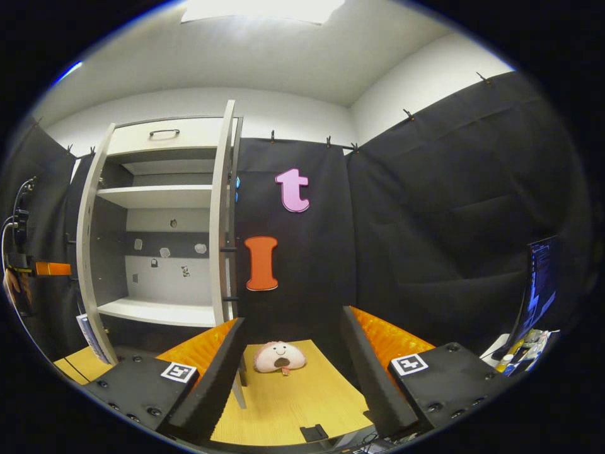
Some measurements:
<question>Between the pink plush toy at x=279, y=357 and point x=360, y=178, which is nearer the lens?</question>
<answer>the pink plush toy at x=279, y=357</answer>
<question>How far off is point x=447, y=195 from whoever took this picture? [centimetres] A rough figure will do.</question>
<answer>73 cm</answer>
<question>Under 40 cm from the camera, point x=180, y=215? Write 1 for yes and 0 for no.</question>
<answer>0</answer>
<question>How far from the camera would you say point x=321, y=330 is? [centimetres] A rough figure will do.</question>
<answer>105 cm</answer>
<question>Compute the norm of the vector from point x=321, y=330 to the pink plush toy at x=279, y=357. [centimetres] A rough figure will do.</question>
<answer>47 cm</answer>
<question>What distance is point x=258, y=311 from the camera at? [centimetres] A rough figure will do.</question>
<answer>99 cm</answer>
